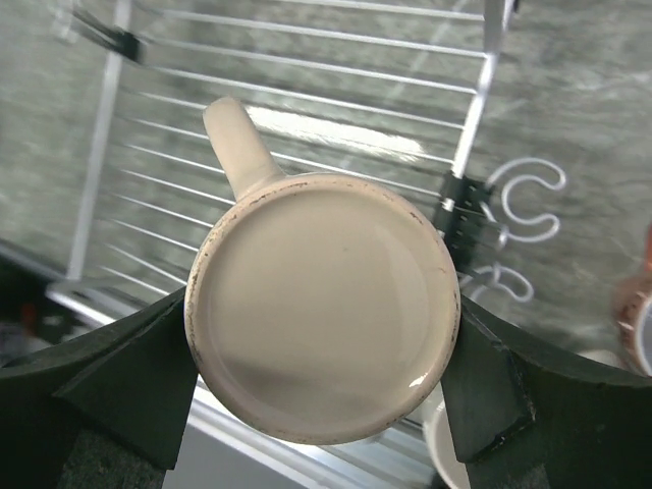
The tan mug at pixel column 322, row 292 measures 0.07 meters across.
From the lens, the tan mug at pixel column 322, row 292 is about 0.10 meters away.
